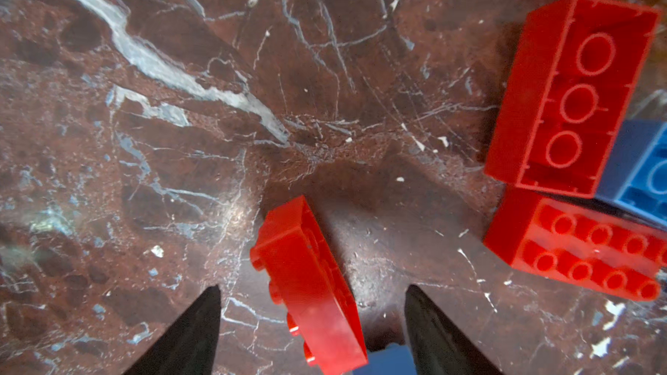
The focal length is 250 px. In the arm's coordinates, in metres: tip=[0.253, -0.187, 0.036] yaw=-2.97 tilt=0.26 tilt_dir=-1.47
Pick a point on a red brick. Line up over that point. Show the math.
Red brick: at (295, 245)
Going straight down, the gripper lands at: (308, 298)
Offset right in the image: about -0.004 m
Offset up in the image: about 0.021 m
Image right, in the arm's axes = (cos(yaw), sin(yaw)) = (cos(-2.97), sin(-2.97)) = (-0.985, -0.171)
Image up, in the arm's axes = (-sin(yaw), cos(yaw)) = (0.171, -0.985)
Move = offset right * image right + offset up * image up = -0.004 * (-0.985, -0.171) + 0.021 * (0.171, -0.985) = (0.008, -0.020) m
Target = tip + move = (0.253, -0.187) + (0.008, -0.020) = (0.261, -0.207) m
Distance to move = sqrt(0.008^2 + (-0.020)^2) = 0.022 m
Lined up before the move (within 0.02 m)? 0.022 >= 0.02, so no
